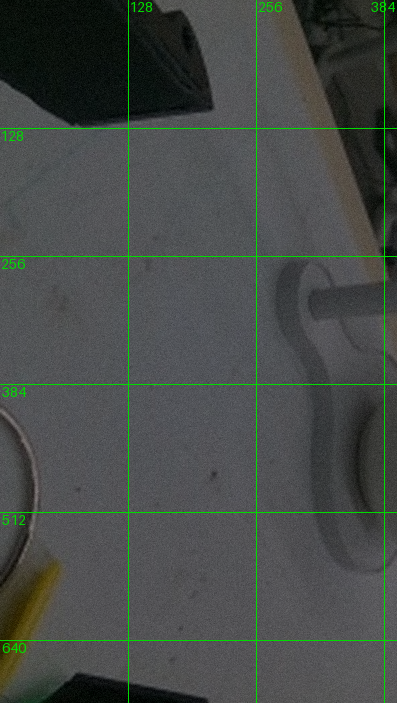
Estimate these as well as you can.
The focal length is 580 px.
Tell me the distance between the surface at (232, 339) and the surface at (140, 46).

26 centimetres.

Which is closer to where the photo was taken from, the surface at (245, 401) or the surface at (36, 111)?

The surface at (36, 111).

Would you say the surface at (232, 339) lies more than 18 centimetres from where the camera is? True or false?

True.

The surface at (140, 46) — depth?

7 centimetres.

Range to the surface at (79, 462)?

24 centimetres.

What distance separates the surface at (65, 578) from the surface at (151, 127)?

20 centimetres.

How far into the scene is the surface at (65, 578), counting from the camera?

23 centimetres.

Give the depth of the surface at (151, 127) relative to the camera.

28 centimetres.

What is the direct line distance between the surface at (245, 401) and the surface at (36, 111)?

18 centimetres.

